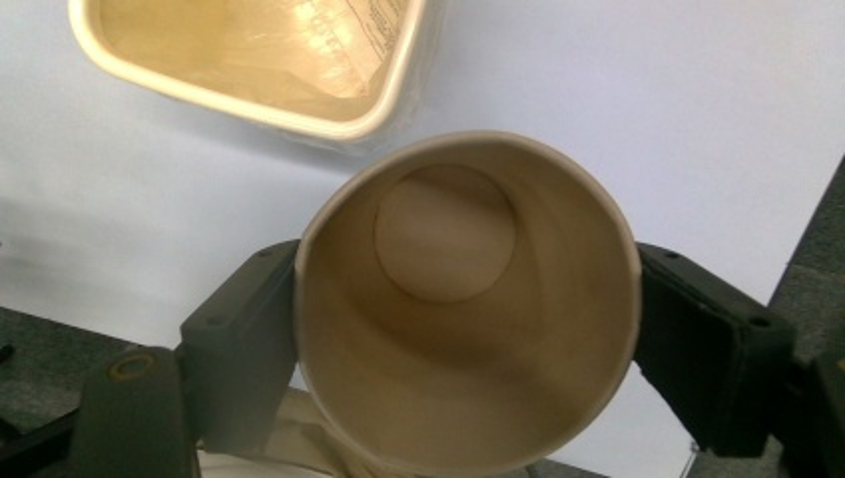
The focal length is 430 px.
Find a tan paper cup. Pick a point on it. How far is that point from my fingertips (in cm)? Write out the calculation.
Where the fingertips would meet: at (456, 264), depth: about 11.2 cm
Tan paper cup: at (467, 261), depth: about 15.8 cm
Ahead = object depth - fingertip depth = 15.8 - 11.2 = 4.6 cm
Right of the fingertips: about 0.8 cm
Down from the fingertips: about 0.2 cm
Distance = sqrt(ahead^2 + right^2 + down^2) = sqrt(4.6^2 + 0.8^2 + 0.2^2) = 4.7 cm
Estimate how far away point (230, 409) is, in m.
0.065
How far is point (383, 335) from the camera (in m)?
0.115
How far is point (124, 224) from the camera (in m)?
0.363
